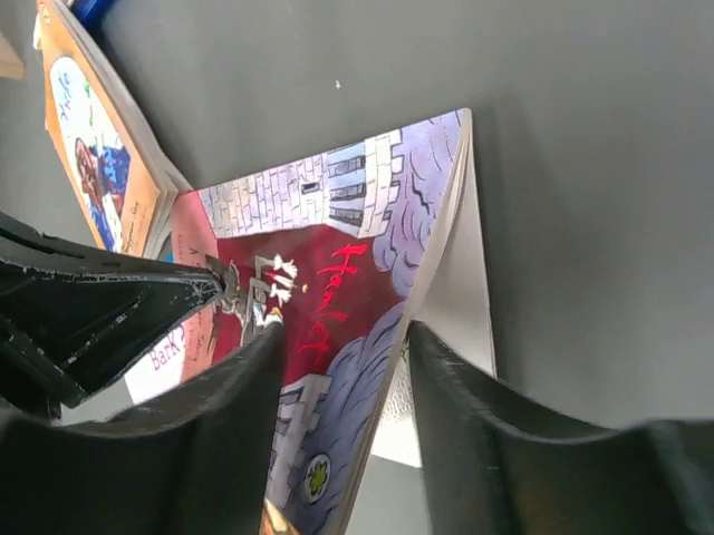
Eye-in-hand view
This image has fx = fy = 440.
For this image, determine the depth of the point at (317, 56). 19 centimeters
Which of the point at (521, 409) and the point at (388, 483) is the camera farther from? the point at (388, 483)
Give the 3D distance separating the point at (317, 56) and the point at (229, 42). 7 centimeters
